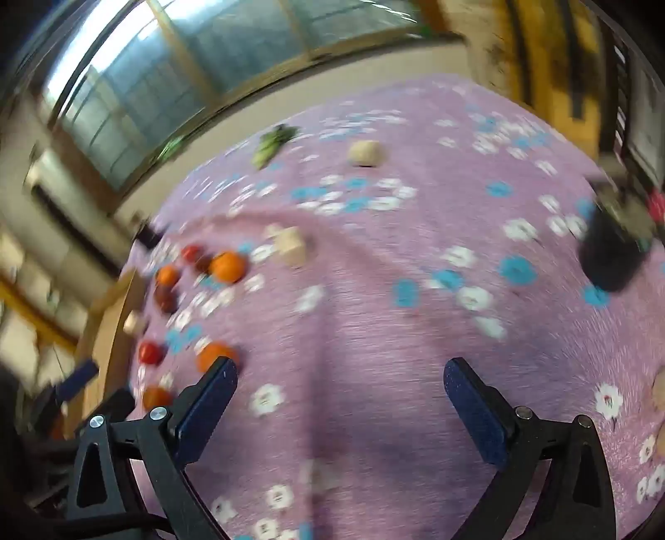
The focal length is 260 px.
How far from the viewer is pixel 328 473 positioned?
121mm

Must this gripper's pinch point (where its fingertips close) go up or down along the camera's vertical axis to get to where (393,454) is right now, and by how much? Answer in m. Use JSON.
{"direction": "down", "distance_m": 0.056}

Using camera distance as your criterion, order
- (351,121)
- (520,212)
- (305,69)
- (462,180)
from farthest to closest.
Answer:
(305,69)
(351,121)
(462,180)
(520,212)

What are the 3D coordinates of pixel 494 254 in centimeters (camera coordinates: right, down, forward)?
(11.1, -2.3, 15.9)

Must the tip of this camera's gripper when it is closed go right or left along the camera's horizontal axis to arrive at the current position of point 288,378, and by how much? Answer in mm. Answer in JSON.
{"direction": "left", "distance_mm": 37}

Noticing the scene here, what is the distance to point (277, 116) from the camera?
1108 millimetres

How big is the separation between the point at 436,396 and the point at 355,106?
572 millimetres

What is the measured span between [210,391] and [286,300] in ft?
0.435

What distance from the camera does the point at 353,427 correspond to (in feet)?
0.440

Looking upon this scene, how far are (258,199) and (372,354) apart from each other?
11.31 inches

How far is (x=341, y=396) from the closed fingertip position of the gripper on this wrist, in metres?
0.037

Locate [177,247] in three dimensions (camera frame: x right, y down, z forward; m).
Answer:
(-0.266, -0.063, 0.360)

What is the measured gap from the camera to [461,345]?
136 millimetres

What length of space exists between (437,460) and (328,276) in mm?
153

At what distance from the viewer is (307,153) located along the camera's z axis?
1.254 ft

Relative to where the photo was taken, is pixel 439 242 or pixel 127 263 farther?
pixel 127 263

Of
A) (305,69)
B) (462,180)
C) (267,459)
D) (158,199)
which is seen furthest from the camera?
(158,199)

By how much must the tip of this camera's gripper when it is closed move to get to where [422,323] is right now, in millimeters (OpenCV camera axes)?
(51, -13, 24)

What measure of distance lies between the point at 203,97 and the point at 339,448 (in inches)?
67.50

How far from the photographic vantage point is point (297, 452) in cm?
13.6

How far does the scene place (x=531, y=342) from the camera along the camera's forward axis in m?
0.117

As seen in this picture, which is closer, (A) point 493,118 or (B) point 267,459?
(B) point 267,459

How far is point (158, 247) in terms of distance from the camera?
1.425 ft

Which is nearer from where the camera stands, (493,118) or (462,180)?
(462,180)

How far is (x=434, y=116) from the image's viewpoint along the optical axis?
317 millimetres

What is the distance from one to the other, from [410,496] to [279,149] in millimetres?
549

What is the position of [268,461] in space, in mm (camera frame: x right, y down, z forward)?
(-47, 117, 137)
